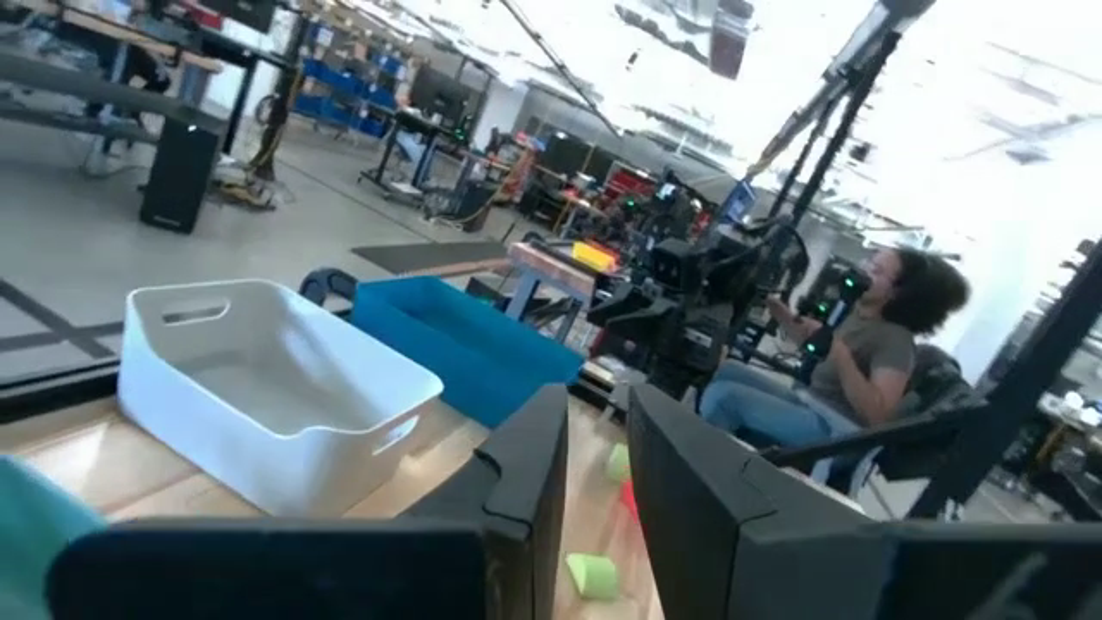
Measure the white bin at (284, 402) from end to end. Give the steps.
Actual span ≈ 19.9 cm
Edges: (127, 312), (393, 468)
Span in pixels = sqrt((393 - 127)^2 + (468 - 312)^2) = 308 px
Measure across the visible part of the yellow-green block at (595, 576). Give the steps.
Actual span ≈ 3.4 cm
Edges: (572, 576), (617, 576)
Span in pixels = 617 - 572 = 45 px
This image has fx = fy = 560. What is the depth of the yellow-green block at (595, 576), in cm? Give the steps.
Depth = focal length * actual span / span in pixels = 560 * 3.4 / 45 = 42.3 cm
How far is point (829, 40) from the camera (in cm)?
346.2
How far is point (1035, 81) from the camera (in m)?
3.390
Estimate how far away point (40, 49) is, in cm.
279.7
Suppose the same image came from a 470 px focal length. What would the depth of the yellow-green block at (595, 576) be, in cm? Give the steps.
Depth = focal length * actual span / span in pixels = 470 * 3.4 / 45 = 35.5 cm
